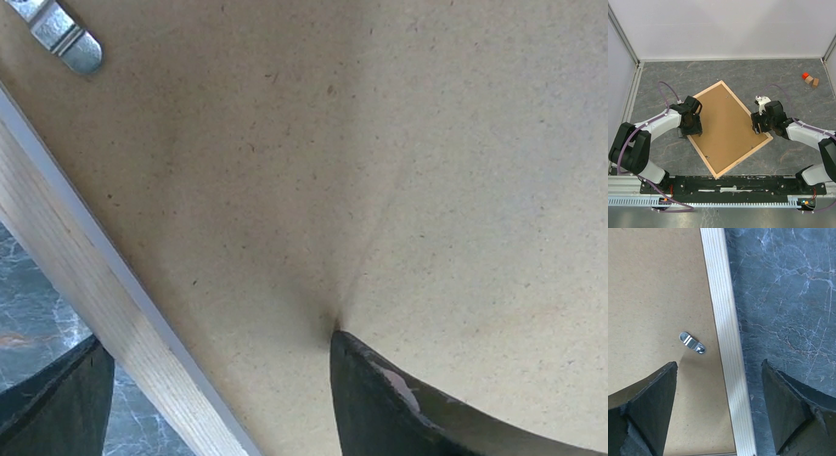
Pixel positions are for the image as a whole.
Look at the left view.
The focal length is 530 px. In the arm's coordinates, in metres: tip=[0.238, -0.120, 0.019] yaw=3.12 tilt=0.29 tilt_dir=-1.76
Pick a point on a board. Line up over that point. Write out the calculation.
Board: at (433, 168)
Spot straight below the gripper: (219, 338)
Gap right in the picture ≈ 0.051 m
Gap up in the picture ≈ 0.052 m
Picture right, in the arm's axes = (cos(yaw), sin(yaw)) = (cos(3.12), sin(3.12)) = (-1.000, 0.022)
Picture up, in the arm's axes = (-sin(yaw), cos(yaw)) = (-0.022, -1.000)
Move = gap right × picture right + gap up × picture up = 0.051 × (-1.000, 0.022) + 0.052 × (-0.022, -1.000) = (-0.052, -0.051) m
Target = tip + move = (0.238, -0.120) + (-0.052, -0.051) = (0.186, -0.171) m
Distance to move = √((-0.052)² + (-0.051)²) = 0.073 m
Lined up already (within 0.02 m)? 0.073 ≥ 0.02, so no
